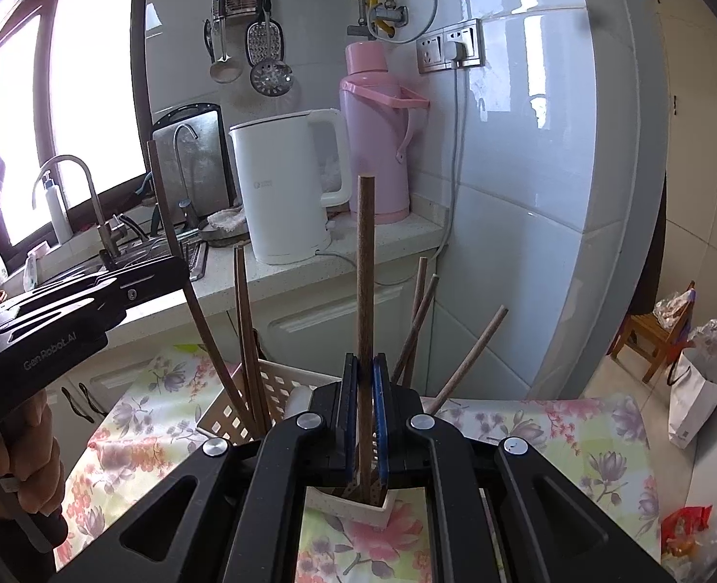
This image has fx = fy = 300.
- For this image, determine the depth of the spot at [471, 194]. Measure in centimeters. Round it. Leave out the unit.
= 48
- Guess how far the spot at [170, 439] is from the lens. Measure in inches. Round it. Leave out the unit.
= 12
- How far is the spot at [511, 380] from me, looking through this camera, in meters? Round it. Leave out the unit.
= 0.51
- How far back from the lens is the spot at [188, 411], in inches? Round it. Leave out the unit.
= 14
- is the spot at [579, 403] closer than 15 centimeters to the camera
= No
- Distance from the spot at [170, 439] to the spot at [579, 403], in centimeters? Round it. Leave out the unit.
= 57
